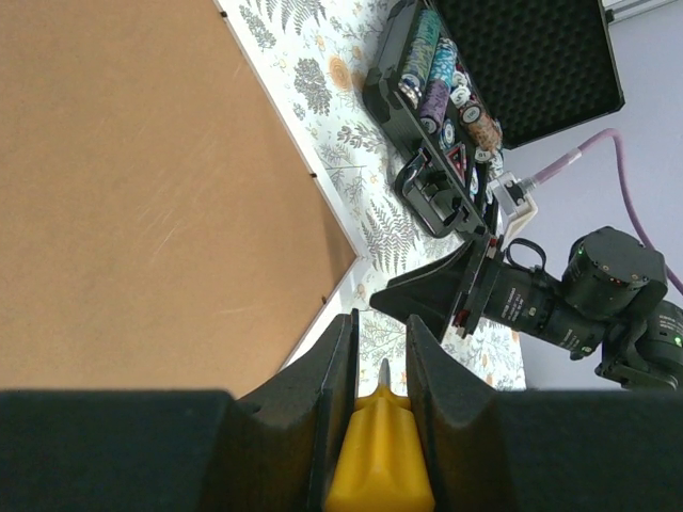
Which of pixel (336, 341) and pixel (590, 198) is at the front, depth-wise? pixel (336, 341)
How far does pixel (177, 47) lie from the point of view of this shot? 35.2 cm
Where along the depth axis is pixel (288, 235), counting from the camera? 41.0 cm
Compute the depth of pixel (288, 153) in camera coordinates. 42.7 cm
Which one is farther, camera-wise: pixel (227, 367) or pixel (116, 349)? pixel (227, 367)
